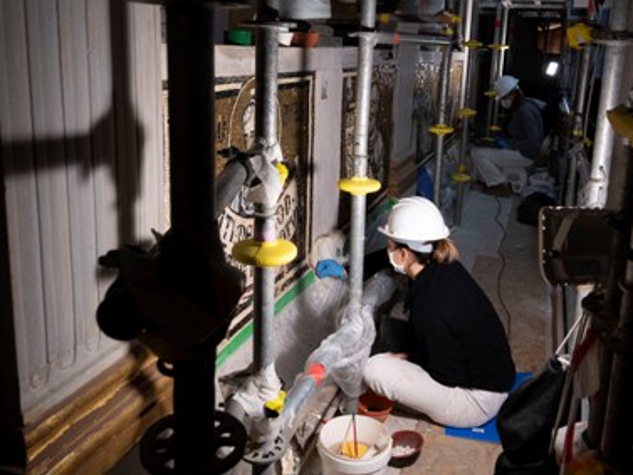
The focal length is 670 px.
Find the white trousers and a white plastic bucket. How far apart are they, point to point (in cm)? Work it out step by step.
White trousers: at (430, 393), depth ≈ 243.4 cm
White plastic bucket: at (351, 472), depth ≈ 195.8 cm
Gap in the image plane ≈ 31.7 cm
Depth gap = 243.4 − 195.8 = 47.6 cm
Total distance = √(gap in the image plane² + depth gap²) = √(31.7² + 47.6²) = 57.2 cm
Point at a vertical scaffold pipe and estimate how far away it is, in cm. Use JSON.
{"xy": [266, 93], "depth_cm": 153.5}
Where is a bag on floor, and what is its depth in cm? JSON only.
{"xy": [528, 469], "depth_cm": 155.6}
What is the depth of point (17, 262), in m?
1.085
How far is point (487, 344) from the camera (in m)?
2.441
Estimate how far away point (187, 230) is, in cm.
97.9
